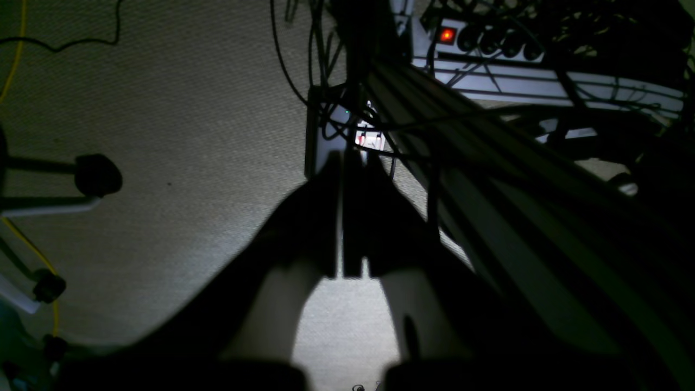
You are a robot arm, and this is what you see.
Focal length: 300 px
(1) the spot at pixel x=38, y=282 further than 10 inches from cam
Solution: yes
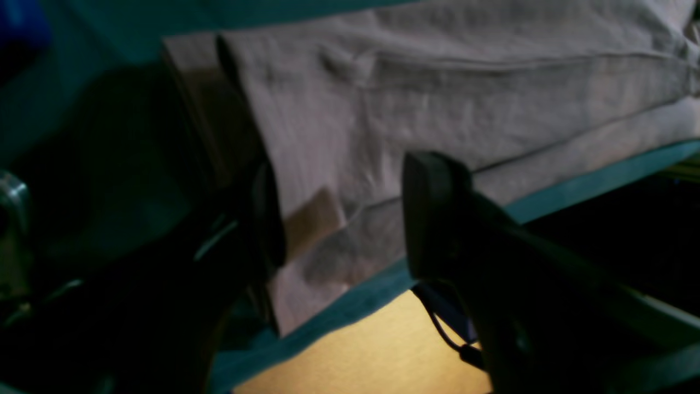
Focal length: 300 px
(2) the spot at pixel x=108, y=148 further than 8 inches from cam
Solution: no
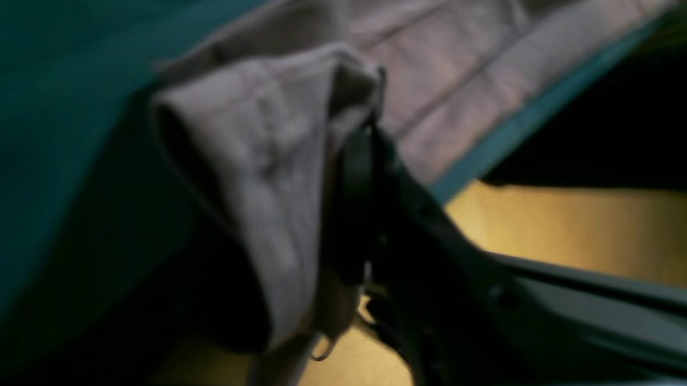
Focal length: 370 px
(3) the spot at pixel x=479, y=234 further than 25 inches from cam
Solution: yes
